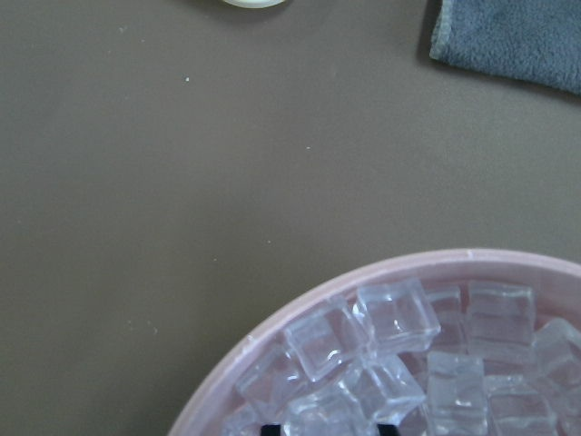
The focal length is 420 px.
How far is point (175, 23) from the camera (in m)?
0.23
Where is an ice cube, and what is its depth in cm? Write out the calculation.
Location: (394, 311)
Edges: (362, 323), (433, 312)
Apparent span = sqrt((433 - 362)^2 + (323 - 312)^2) = 72 px
Real span ≈ 3.1 cm
Distance from the camera = focal length * real span / apparent span = 420 * 3.1 / 72 = 18.1 cm
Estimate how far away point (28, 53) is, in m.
0.23
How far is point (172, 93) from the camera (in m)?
0.23
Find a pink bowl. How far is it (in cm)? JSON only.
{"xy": [556, 277], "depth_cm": 18.8}
